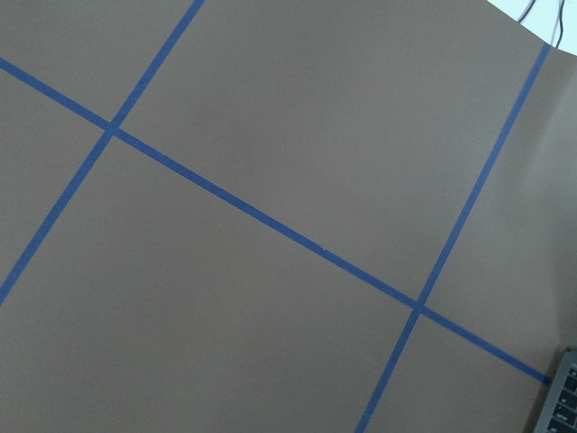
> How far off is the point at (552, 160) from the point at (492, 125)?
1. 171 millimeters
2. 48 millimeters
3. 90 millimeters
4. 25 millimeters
3.
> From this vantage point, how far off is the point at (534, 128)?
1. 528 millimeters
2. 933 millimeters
1.
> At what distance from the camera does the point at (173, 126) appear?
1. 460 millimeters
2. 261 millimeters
1.
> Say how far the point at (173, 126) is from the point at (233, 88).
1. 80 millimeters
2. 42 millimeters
1.
